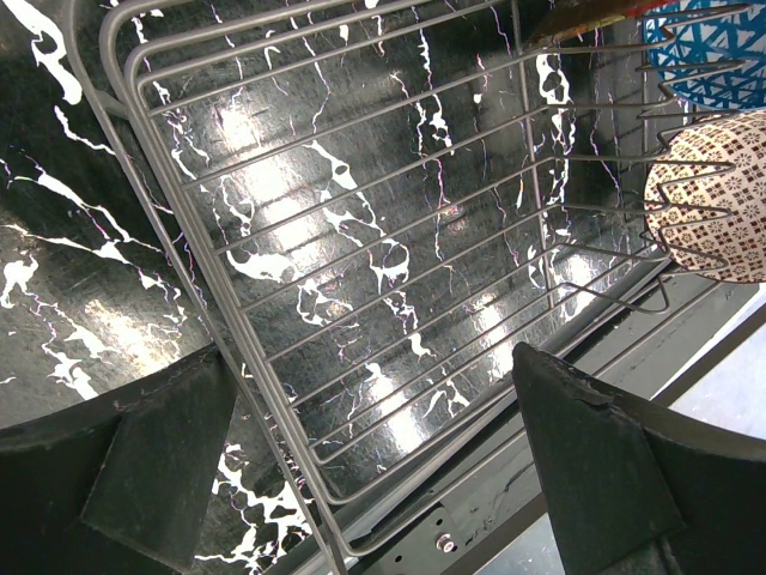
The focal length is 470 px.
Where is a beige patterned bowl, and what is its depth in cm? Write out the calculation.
Location: (735, 140)
Edges: (706, 125), (706, 276)
Size in pixels = 276 − 125 = 151 px
Physical size ≈ 10.3 cm
Distance = focal length × physical size / size in pixels = 470 × 10.3 / 151 = 32.1 cm
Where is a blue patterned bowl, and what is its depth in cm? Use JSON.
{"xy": [733, 36], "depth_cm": 29.3}
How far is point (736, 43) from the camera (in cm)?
29.3
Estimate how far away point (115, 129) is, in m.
0.19
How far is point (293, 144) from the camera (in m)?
0.21
